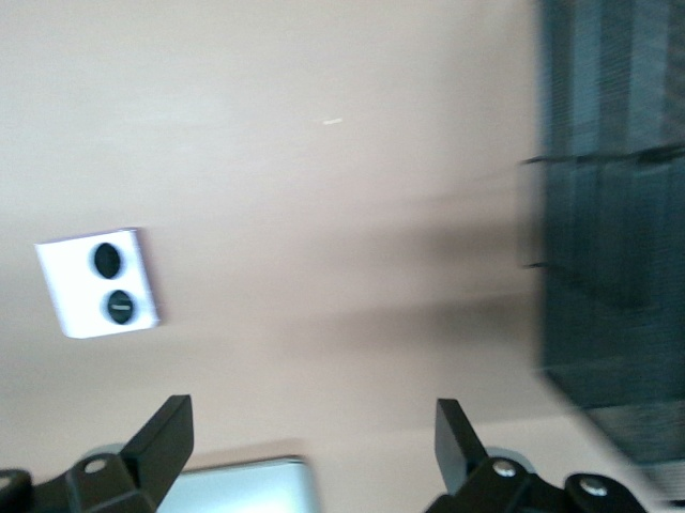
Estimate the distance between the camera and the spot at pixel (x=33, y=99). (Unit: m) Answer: Roughly 0.325 m.
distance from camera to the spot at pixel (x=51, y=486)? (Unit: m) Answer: Roughly 0.105 m.
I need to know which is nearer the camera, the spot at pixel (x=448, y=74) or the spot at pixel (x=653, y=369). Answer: The spot at pixel (x=653, y=369).
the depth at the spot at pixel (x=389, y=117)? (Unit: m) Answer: Roughly 0.332 m.
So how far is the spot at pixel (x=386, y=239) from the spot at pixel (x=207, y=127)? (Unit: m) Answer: Roughly 0.172 m.
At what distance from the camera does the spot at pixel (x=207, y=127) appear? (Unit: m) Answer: Roughly 0.331 m.
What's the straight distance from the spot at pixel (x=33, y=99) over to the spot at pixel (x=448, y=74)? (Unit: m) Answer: Roughly 0.329 m.
